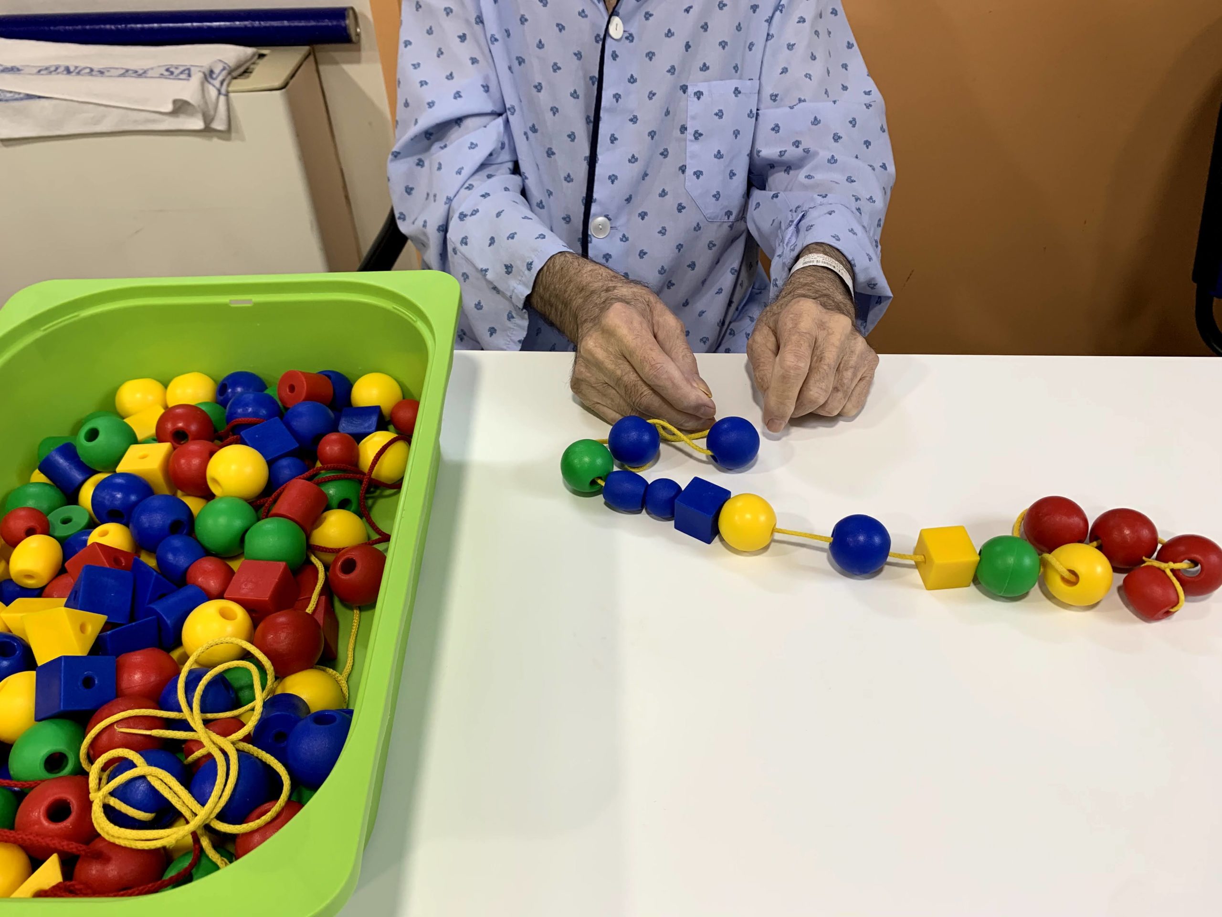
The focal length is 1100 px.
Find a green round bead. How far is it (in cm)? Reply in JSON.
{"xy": [47, 751], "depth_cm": 45.1}
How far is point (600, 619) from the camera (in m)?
0.479
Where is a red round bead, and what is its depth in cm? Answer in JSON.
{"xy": [118, 867], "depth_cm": 41.2}
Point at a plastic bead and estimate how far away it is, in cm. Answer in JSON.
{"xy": [1084, 573], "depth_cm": 47.2}
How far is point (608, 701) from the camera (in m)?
0.448
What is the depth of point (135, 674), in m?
0.478
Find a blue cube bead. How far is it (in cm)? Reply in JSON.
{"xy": [73, 685], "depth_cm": 46.5}
